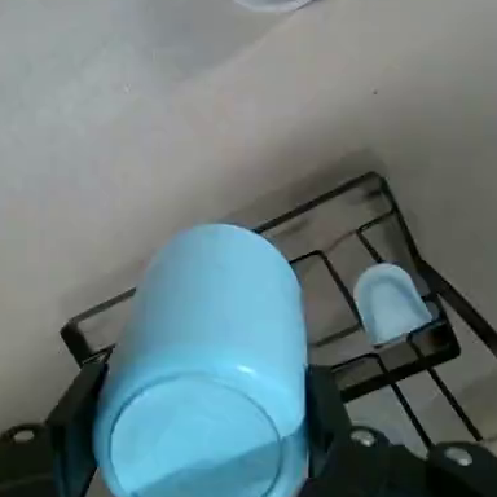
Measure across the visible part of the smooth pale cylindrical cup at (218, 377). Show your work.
Real span ≈ 4.9 cm
Edge pixels: (108, 377), (304, 377)
Apparent span = 304 - 108 = 196 px
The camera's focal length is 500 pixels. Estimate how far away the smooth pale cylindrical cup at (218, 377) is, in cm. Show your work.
Depth = focal length · real span / apparent span = 500 · 4.9 / 196 = 12.5 cm
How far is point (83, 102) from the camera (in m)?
0.303
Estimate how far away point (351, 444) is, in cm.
10.4
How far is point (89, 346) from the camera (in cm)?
33.8
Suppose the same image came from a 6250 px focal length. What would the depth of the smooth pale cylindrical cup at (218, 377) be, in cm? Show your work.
Depth = focal length · real span / apparent span = 6250 · 4.9 / 196 = 156.3 cm
